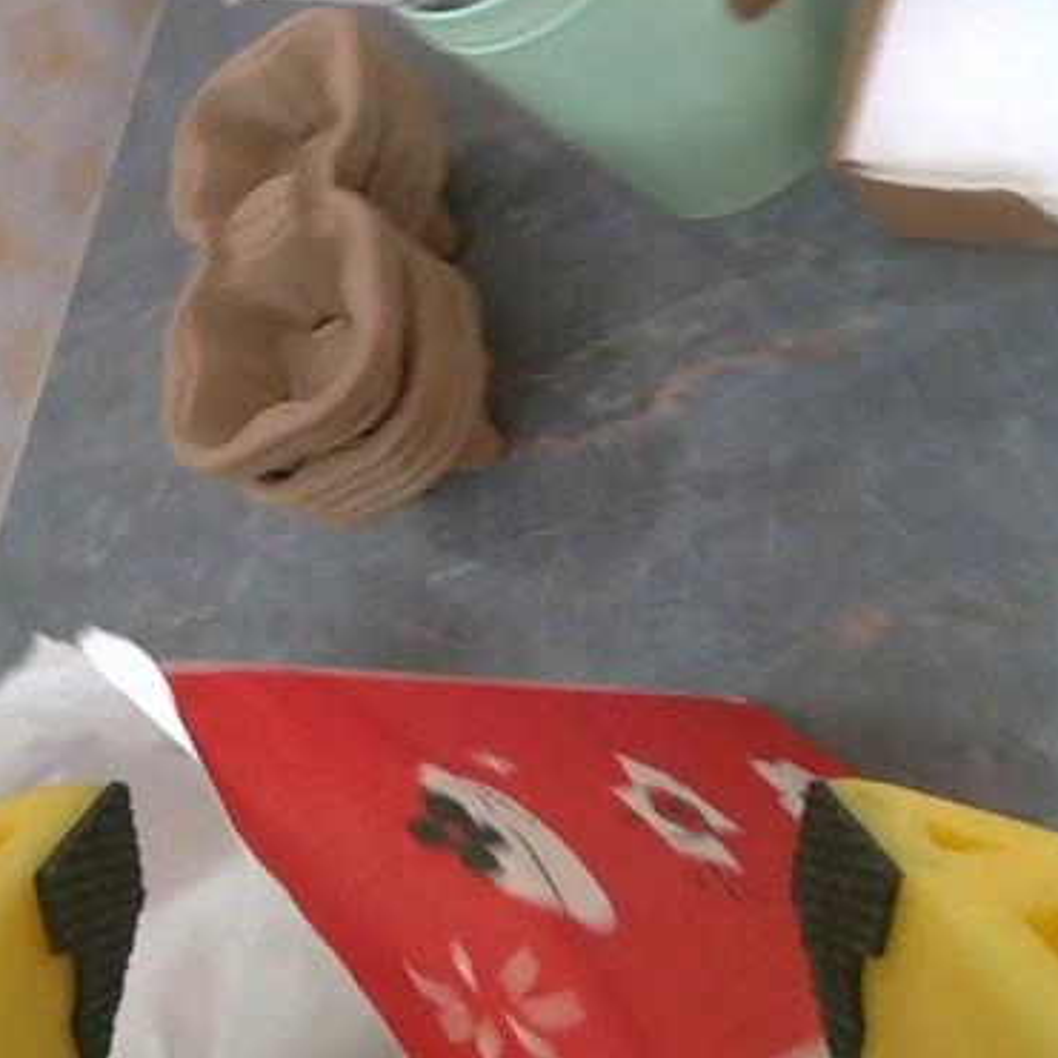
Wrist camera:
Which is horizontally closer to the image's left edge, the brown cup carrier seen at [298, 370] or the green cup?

The brown cup carrier.

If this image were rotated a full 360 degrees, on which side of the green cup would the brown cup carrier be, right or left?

Left.

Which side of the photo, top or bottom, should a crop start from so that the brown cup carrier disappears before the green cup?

Bottom.

